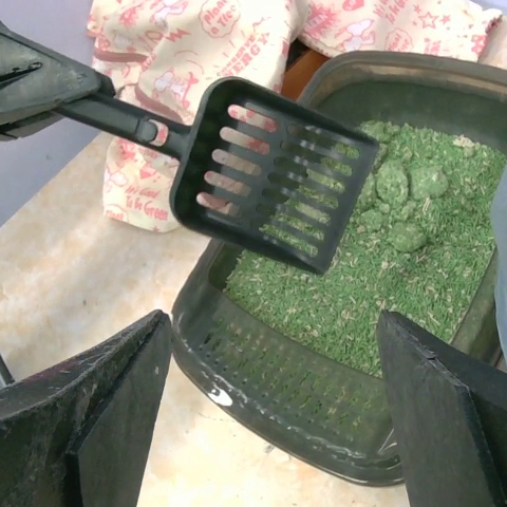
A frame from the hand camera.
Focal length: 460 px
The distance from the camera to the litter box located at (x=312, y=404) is 332 millimeters.
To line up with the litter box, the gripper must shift right.
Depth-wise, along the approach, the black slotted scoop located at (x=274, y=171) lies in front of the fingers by 145 millimeters.
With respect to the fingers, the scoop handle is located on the left.
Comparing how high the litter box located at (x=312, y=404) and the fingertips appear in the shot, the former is lower.
